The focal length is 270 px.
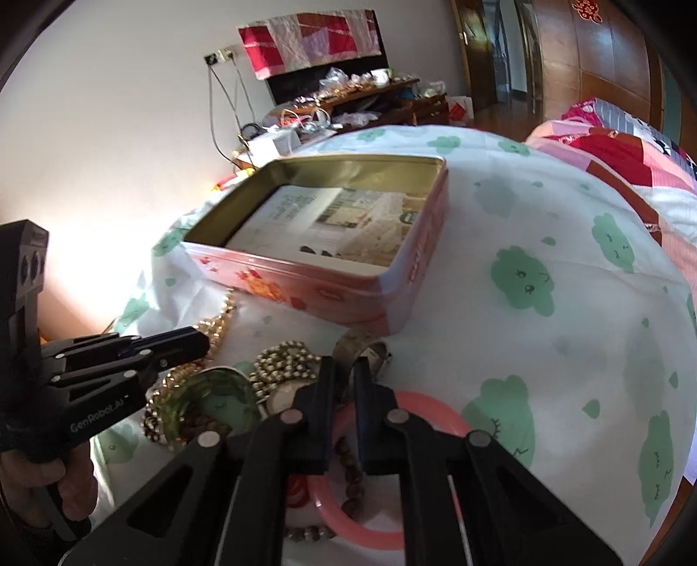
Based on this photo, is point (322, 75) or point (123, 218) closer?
point (123, 218)

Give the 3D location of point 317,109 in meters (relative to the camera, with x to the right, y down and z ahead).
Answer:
(-0.104, -0.864, 1.009)

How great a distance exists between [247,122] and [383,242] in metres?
1.449

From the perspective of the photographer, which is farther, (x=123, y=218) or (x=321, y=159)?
(x=123, y=218)

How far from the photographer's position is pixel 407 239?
0.428 ft

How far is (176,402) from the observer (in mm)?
130

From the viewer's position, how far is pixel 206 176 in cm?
123.3

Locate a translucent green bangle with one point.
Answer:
(204, 400)

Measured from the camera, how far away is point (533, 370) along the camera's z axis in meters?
0.110

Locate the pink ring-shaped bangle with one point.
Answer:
[417, 405]

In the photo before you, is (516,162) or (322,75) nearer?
(516,162)

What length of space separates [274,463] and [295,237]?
205mm

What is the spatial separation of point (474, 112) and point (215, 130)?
268.7 cm

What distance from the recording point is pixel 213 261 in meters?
0.195

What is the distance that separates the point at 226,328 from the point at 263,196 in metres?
0.170

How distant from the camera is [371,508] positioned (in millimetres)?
93

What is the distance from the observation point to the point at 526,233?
170 millimetres

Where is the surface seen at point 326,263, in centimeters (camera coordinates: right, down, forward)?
(-1.1, -2.6, 20.2)

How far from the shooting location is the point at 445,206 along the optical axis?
197mm
